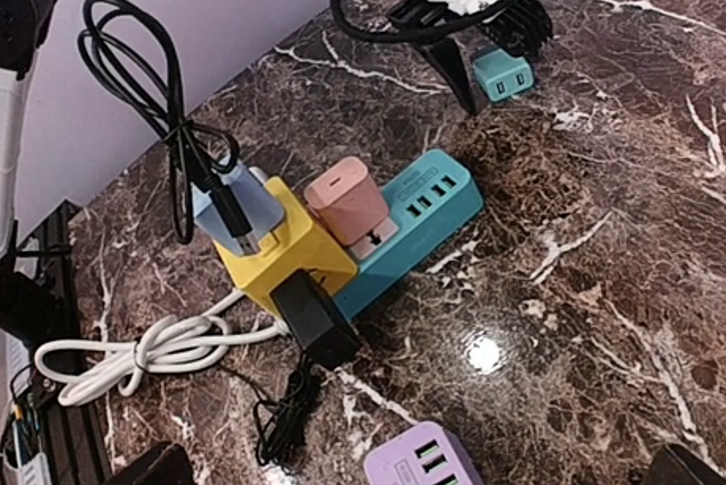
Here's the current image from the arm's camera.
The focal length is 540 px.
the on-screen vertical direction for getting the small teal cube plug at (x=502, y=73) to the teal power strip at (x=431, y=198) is down
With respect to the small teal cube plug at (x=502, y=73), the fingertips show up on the left side of the frame.
